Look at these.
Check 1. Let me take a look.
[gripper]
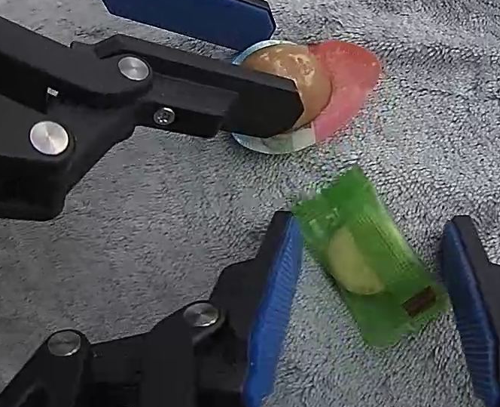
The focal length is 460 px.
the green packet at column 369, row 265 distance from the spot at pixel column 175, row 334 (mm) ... 58
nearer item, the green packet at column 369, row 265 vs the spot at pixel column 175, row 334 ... spot at pixel column 175, row 334
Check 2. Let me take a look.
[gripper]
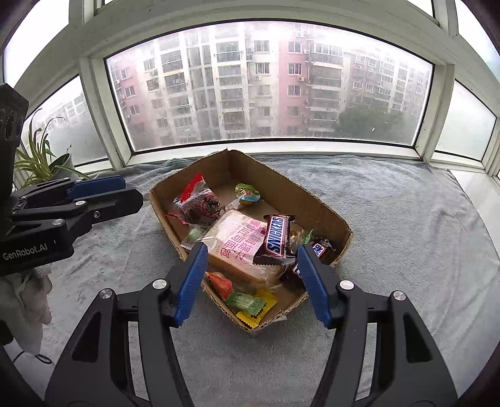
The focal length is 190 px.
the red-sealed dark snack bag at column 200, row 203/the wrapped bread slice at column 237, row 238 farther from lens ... red-sealed dark snack bag
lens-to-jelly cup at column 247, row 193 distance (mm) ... 303
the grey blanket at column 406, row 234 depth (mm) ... 248
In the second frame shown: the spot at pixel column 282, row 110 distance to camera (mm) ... 392
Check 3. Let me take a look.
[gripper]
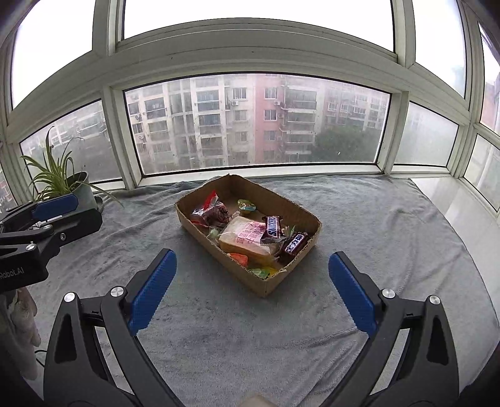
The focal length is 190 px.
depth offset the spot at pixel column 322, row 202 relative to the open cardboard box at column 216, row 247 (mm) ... 185
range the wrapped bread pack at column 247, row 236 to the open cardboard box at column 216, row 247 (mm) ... 57
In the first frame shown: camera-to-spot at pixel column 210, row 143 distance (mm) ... 141
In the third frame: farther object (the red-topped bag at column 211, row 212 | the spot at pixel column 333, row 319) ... red-topped bag at column 211, row 212
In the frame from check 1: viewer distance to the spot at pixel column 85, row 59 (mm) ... 87
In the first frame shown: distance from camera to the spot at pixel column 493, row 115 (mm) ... 122
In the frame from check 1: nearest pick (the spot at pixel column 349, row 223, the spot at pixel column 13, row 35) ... spot at pixel column 13, row 35
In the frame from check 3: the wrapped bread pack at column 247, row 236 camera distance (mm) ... 319
